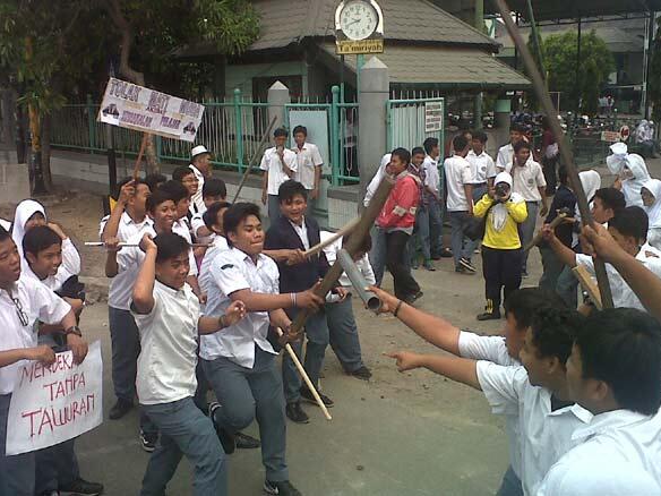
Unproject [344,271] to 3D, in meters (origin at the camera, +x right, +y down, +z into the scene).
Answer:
(0.06, 0.10, 3.04)

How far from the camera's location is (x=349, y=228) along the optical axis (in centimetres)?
322

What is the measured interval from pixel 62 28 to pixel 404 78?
6216 millimetres

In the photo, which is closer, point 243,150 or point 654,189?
point 654,189

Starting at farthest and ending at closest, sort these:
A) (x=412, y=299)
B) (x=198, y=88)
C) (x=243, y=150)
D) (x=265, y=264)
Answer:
(x=198, y=88)
(x=243, y=150)
(x=412, y=299)
(x=265, y=264)

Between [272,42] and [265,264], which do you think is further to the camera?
[272,42]

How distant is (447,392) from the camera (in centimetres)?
532

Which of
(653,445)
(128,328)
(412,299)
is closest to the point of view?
(653,445)

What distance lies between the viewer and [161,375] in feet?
11.0

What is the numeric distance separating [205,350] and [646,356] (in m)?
2.57

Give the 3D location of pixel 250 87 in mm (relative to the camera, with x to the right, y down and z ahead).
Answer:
(-1499, -3009, 12949)

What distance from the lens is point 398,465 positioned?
13.9 feet

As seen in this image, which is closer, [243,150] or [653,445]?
[653,445]

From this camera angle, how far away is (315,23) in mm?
11701

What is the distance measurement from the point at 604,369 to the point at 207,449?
2105 millimetres

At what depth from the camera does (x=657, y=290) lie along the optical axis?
8.92 feet

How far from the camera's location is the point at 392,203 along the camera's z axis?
7.31 meters

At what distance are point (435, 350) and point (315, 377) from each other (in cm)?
147

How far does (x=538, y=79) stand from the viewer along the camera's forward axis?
2438 millimetres

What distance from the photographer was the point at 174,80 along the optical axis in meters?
14.0

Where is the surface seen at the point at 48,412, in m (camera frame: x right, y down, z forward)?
(-1.40, 0.82, 3.42)

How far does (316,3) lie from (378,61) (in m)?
3.71

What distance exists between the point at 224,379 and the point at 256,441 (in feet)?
3.29
